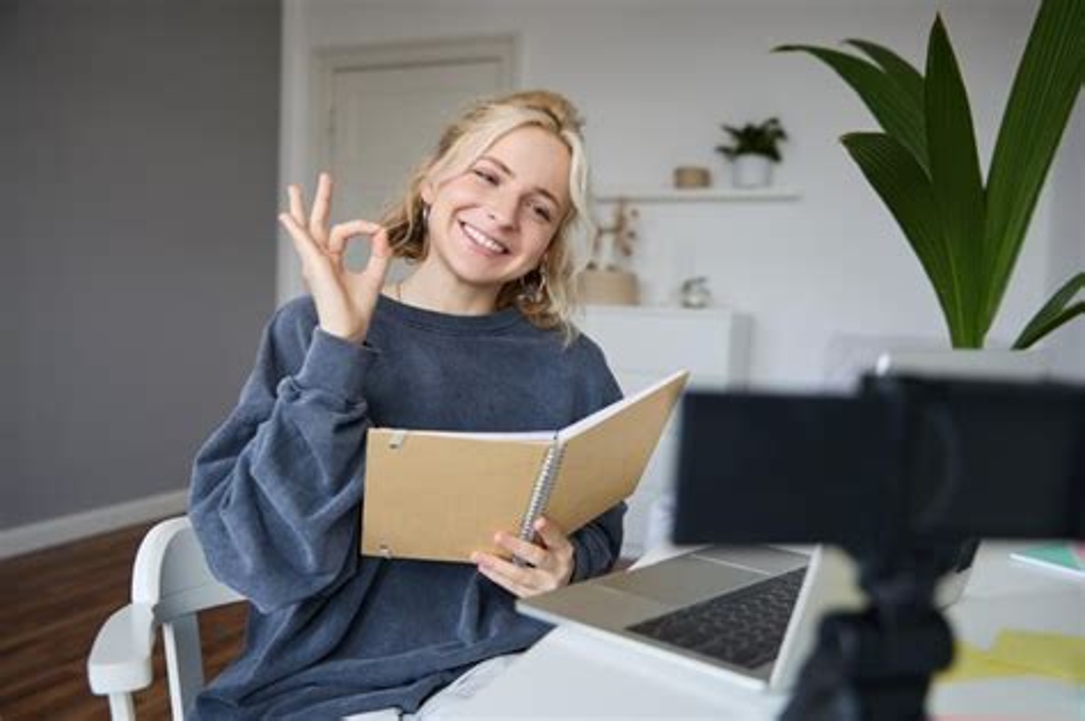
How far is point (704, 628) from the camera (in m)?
0.71
